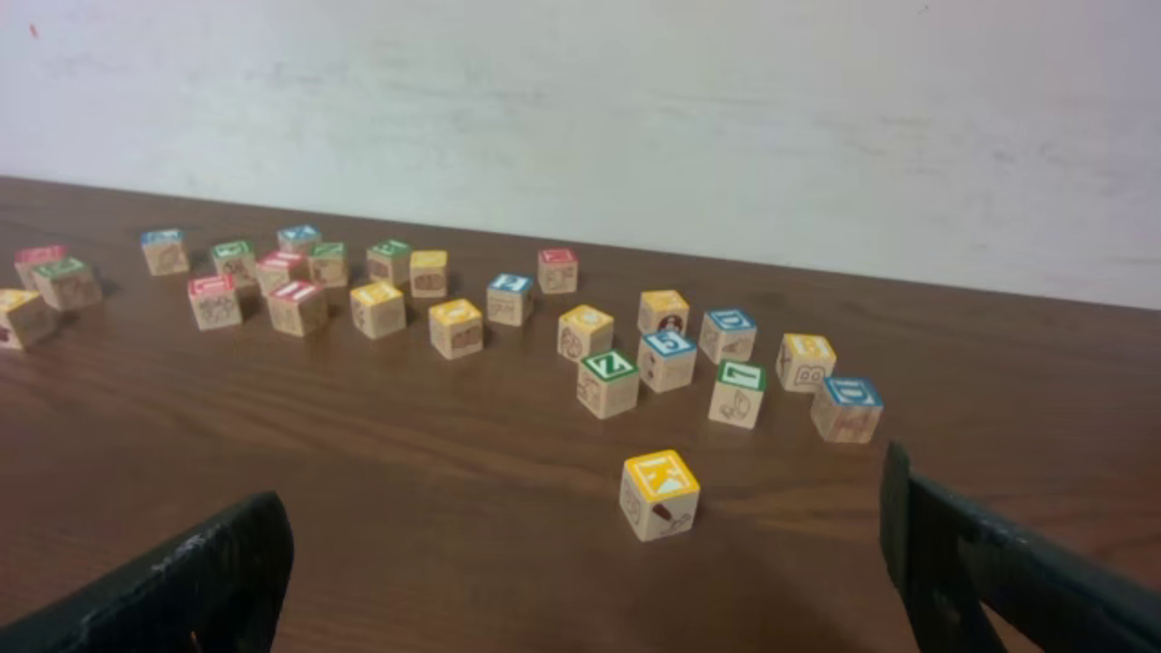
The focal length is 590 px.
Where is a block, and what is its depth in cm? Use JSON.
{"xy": [659, 483], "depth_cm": 29.6}
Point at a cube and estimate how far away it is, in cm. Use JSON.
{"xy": [739, 389], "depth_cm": 37.1}
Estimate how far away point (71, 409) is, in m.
0.362
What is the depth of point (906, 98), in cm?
51.3
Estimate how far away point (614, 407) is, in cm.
38.1
